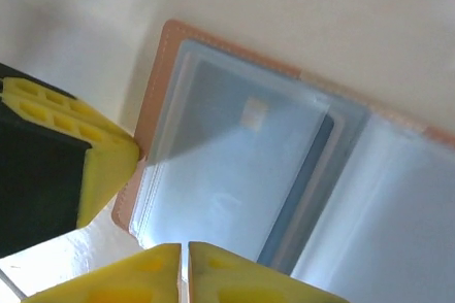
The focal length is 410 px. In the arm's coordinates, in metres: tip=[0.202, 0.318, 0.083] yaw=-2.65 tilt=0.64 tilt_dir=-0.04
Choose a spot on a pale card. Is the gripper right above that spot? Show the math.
Pale card: pixel (257, 116)
Spot straight below the gripper: (277, 190)
Error right in the picture ~ -0.009 m
Error up in the picture ~ 0.026 m
Picture right, in the arm's axes = (cos(yaw), sin(yaw)) = (cos(-2.65), sin(-2.65)) = (-0.882, -0.472)
Picture up, in the arm's axes = (-sin(yaw), cos(yaw)) = (0.472, -0.882)
Move = error right * picture right + error up * picture up = -0.009 * (-0.882, -0.472) + 0.026 * (0.472, -0.882) = (0.020, -0.019) m
New position = tip + move = (0.202, 0.318) + (0.020, -0.019) = (0.222, 0.299) m
Length of the move = sqrt(0.020**2 + (-0.019)**2) = 0.028 m
Lined up (within 0.02 m)? 0.028 >= 0.02, so no
